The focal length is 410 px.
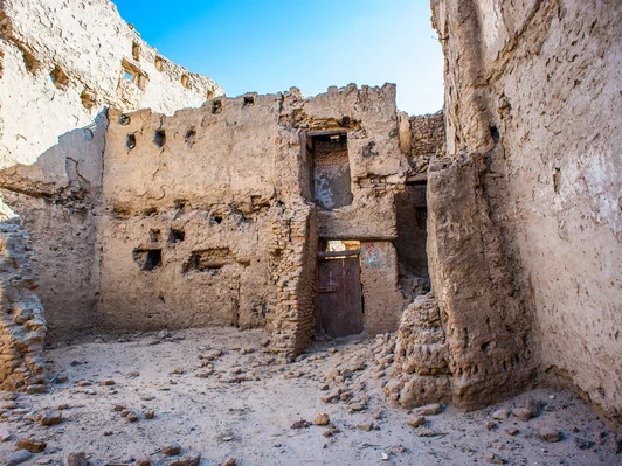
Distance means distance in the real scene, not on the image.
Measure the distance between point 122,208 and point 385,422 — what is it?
8.12m

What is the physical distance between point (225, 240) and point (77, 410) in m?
4.77

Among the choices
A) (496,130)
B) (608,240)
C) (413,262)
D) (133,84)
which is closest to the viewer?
(608,240)

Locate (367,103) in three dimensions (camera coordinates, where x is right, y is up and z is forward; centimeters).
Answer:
(120, 276, 868)

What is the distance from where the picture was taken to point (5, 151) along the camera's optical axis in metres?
7.74

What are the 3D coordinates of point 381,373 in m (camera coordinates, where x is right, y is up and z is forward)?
(0.83, -1.65, 4.82)

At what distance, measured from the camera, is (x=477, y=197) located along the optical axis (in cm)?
423

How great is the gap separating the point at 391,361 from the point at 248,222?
4.73m

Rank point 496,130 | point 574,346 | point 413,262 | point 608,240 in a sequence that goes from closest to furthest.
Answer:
1. point 608,240
2. point 574,346
3. point 496,130
4. point 413,262

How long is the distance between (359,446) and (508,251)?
2344 mm

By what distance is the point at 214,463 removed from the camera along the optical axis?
3.37 metres

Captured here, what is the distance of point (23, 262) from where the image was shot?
5611mm

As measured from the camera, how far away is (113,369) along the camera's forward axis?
6.14 metres

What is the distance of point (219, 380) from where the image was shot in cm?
568

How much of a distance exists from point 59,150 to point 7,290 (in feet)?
15.7

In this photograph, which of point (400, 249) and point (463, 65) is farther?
point (400, 249)

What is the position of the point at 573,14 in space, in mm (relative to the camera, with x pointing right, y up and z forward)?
(1915, 1596, 3004)

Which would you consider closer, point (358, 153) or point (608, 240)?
point (608, 240)

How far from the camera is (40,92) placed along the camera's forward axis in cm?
857

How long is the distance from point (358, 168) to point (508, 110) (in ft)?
14.1

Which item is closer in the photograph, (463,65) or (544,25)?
(544,25)

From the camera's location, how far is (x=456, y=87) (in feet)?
17.0

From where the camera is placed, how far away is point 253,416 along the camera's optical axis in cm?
442
